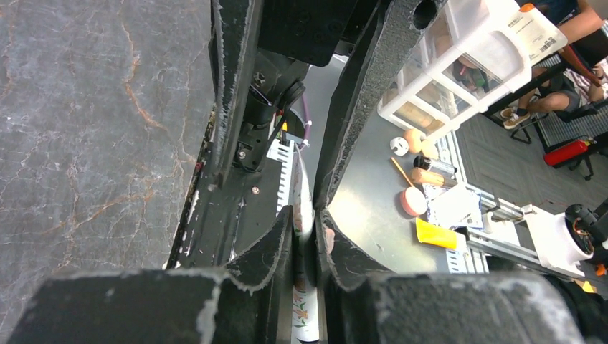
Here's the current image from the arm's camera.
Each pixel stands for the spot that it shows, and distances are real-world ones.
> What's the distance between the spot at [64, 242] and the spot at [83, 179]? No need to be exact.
7 cm
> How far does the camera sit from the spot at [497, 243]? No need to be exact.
64 cm
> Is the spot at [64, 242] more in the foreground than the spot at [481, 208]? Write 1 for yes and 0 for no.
1
